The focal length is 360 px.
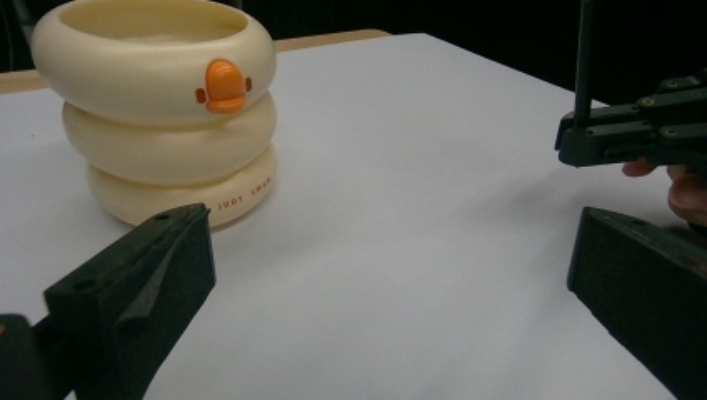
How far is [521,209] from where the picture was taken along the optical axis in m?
0.259

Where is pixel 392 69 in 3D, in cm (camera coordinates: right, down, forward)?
(4.7, -15.9, 43.8)

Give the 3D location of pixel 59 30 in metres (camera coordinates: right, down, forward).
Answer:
(-0.116, -0.067, 0.141)

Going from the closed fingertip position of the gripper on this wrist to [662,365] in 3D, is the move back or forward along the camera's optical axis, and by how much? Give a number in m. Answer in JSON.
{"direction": "back", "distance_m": 0.047}

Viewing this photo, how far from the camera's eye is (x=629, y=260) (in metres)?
0.073

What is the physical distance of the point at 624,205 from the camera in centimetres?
28.1

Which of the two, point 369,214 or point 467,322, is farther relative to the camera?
point 369,214

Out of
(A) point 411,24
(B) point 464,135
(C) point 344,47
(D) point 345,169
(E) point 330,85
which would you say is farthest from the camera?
(A) point 411,24

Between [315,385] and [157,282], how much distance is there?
3.99 inches

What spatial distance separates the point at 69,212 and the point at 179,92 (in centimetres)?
11.5

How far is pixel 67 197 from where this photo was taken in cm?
20.7

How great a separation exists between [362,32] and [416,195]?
18.49 inches

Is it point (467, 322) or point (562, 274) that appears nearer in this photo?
point (467, 322)

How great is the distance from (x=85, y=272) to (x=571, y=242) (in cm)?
26.0

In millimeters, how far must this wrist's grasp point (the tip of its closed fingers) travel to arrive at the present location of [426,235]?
117

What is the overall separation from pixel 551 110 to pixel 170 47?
404 millimetres

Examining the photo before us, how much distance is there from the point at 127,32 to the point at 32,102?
151mm

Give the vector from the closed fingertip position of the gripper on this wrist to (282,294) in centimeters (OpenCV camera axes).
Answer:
(-4.5, 3.9, 6.4)

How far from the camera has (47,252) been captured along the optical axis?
0.177 m

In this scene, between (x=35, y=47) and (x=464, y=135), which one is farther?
(x=464, y=135)

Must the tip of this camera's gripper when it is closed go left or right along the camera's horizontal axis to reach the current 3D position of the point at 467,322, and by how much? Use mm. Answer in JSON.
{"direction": "right", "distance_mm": 47}

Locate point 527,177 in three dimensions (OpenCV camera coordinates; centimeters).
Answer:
(14.1, -1.9, 29.4)

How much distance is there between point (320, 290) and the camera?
182mm

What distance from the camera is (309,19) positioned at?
212.1cm

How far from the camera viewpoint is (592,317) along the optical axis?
0.632 feet

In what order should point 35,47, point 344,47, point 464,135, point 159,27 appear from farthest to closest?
point 344,47 → point 464,135 → point 159,27 → point 35,47

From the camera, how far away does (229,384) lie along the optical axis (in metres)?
0.143
